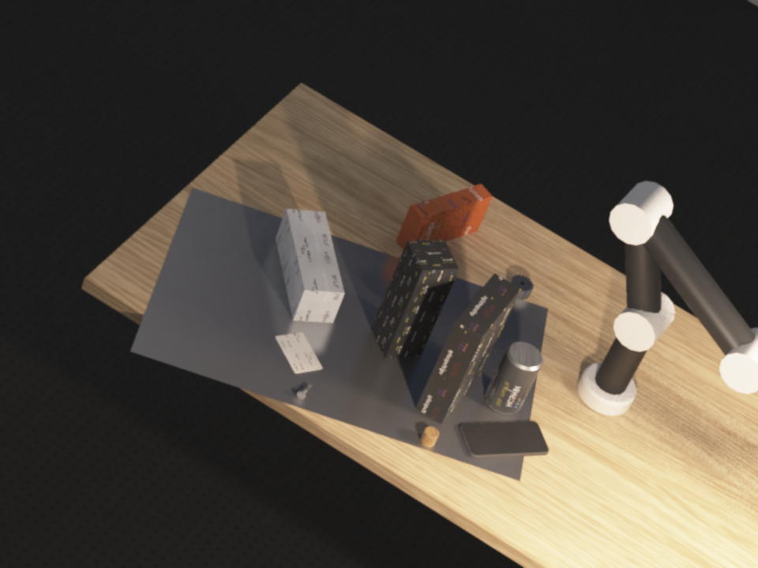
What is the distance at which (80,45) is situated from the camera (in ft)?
16.664

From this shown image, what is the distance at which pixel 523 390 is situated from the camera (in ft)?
11.779

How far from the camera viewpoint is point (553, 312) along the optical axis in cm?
385.4

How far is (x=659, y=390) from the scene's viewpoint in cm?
378.7

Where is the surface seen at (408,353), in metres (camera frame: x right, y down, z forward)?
(0.051, 0.121, 3.654)

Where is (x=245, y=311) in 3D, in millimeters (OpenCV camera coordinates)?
(-231, 47, 3625)

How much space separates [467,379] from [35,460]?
1034 mm

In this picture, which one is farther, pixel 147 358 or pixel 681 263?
pixel 147 358

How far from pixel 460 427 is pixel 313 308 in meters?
0.328

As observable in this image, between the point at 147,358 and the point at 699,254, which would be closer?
the point at 147,358

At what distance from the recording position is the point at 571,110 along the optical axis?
17.933 feet

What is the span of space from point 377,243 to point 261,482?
68.0cm

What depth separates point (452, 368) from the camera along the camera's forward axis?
137.44 inches

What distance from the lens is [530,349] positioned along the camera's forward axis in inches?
141.04

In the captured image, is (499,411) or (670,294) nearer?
(499,411)

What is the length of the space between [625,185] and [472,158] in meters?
0.409

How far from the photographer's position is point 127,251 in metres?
3.646
